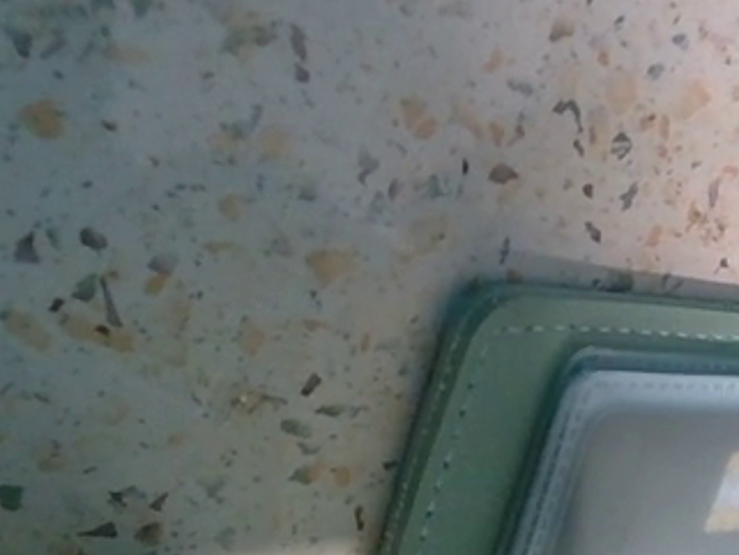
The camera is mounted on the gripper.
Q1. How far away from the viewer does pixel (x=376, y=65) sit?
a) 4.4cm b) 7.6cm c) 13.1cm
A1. b) 7.6cm

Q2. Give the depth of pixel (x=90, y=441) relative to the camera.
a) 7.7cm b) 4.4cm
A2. a) 7.7cm

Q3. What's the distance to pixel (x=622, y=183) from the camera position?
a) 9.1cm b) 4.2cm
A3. a) 9.1cm

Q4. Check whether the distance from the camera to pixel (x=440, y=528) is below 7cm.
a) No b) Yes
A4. a) No

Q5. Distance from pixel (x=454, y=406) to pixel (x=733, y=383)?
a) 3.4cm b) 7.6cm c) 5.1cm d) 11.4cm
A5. a) 3.4cm

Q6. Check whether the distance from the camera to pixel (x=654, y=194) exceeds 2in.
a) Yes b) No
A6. a) Yes

